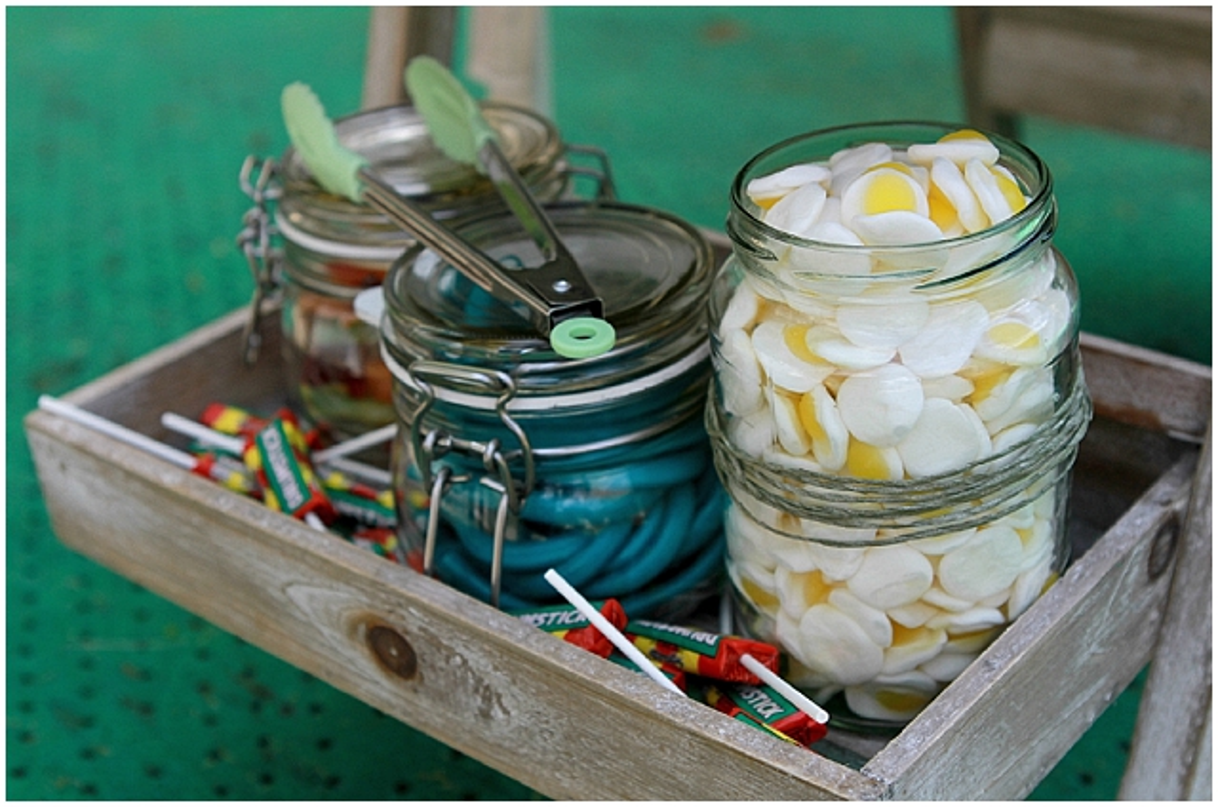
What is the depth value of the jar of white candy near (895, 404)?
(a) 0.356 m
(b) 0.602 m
(b)
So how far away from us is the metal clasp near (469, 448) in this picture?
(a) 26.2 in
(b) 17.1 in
(a)
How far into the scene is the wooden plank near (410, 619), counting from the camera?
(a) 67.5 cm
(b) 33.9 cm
(a)
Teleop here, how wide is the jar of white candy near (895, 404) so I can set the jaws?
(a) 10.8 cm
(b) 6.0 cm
(a)
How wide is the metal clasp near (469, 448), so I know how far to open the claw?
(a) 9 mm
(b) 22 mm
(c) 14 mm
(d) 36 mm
(d)
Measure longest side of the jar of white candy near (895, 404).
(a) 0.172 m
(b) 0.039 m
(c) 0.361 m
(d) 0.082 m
(a)
